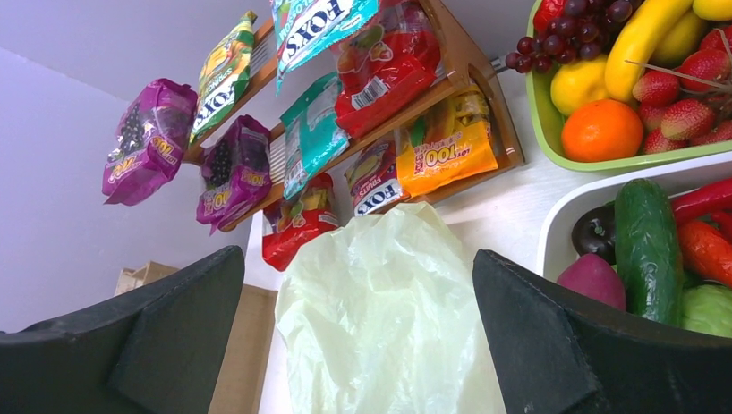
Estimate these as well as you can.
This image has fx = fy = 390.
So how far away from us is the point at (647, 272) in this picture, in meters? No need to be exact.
That's 0.30m.
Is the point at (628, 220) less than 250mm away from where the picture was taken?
no
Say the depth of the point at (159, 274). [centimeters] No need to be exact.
About 63cm from the camera.
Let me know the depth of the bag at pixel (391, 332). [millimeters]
Looks like 500mm.
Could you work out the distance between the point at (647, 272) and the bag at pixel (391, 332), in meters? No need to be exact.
I get 0.29m.
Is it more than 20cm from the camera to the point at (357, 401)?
yes
